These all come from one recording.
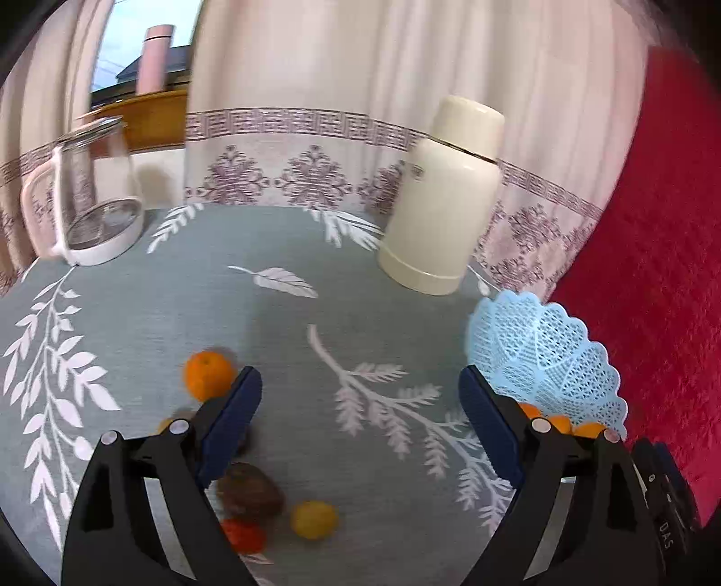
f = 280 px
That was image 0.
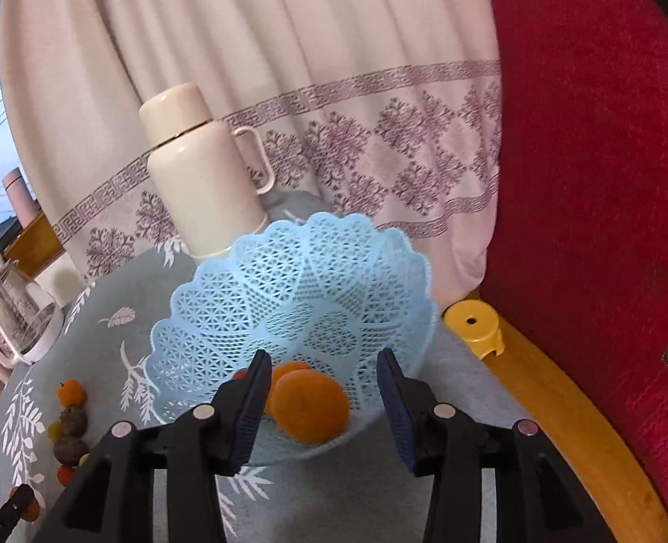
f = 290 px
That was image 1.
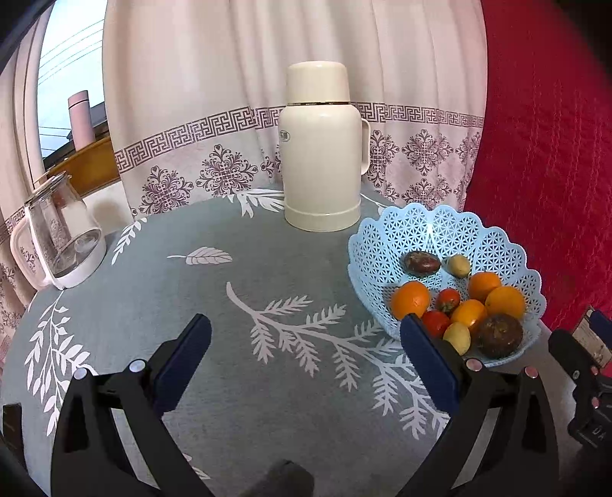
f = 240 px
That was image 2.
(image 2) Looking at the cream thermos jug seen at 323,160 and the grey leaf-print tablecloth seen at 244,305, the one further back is the cream thermos jug.
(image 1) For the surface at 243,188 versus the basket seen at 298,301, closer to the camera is the basket seen at 298,301.
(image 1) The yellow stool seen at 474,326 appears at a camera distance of 87.0 cm.
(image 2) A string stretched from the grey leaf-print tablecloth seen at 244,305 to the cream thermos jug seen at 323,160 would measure 20.5 cm.
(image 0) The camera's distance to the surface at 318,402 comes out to 20.0 cm.
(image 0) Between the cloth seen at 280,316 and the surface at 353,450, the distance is 14.3 cm.
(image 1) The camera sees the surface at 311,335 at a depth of 22.9 cm.
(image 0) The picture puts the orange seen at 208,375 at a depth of 16.7 cm.
